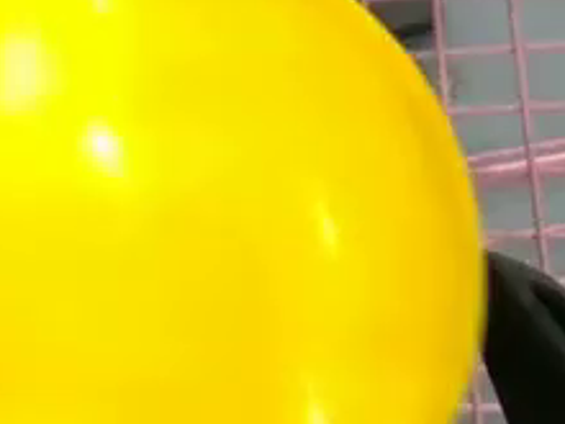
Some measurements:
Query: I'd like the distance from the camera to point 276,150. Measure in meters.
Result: 0.079 m
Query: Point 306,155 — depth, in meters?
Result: 0.080 m
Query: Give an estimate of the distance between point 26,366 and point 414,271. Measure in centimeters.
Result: 3.6 cm
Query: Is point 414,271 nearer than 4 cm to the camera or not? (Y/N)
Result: N
